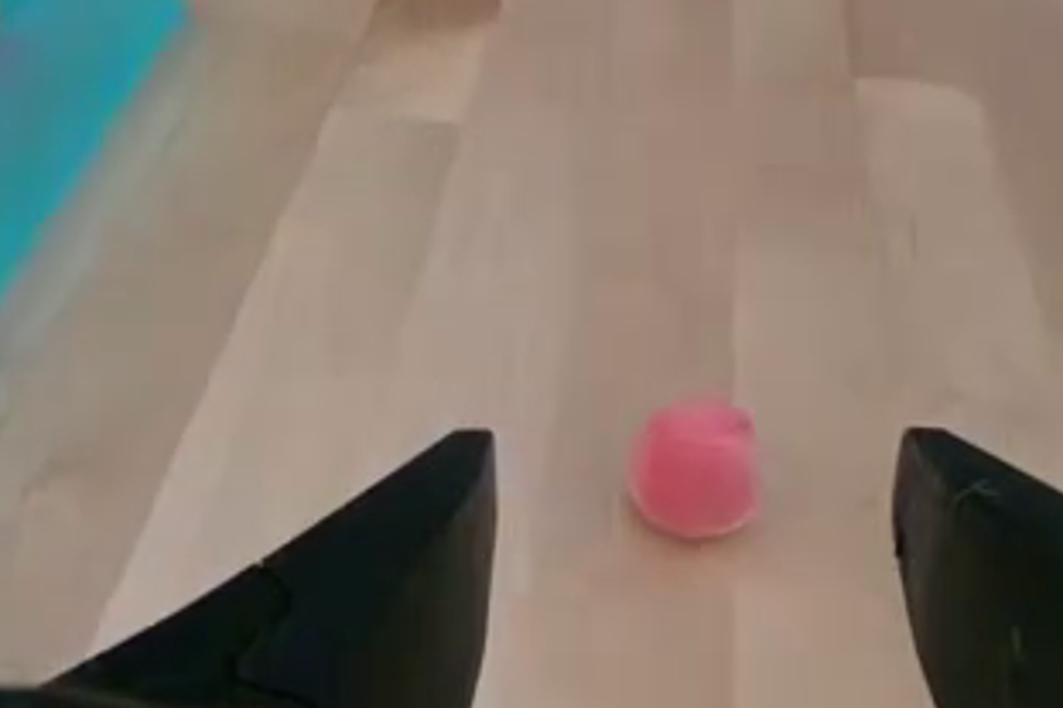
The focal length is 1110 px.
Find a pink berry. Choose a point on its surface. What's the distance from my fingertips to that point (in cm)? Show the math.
Where the fingertips would meet: pixel (703, 490), depth: about 11.0 cm
Pink berry: pixel (692, 466), depth: about 25.8 cm
Ahead = object depth - fingertip depth = 25.8 - 11.0 = 14.8 cm
Right of the fingertips: about 1.1 cm
Down from the fingertips: about 2.1 cm
Distance = sqrt(ahead^2 + right^2 + down^2) = sqrt(14.8^2 + 1.1^2 + 2.1^2) = 15.0 cm
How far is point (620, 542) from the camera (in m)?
0.267
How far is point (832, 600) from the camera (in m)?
0.259
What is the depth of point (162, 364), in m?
0.297
